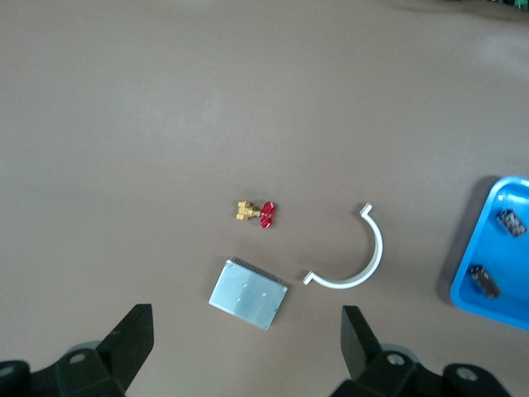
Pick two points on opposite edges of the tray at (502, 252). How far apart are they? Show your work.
True size ≈ 23.8 cm
Edges: (489, 193), (489, 318)
Size in pixels = 318 − 193 = 125 px
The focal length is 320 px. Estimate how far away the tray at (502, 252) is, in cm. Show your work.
Distance = focal length × true size ÷ size in pixels = 320 × 23.8 ÷ 125 = 60.9 cm
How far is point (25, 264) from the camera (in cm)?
70.9
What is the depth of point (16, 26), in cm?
64.8
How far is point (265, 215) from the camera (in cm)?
59.9
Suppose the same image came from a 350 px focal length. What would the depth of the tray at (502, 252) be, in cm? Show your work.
Distance = focal length × true size ÷ size in pixels = 350 × 23.8 ÷ 125 = 66.6 cm
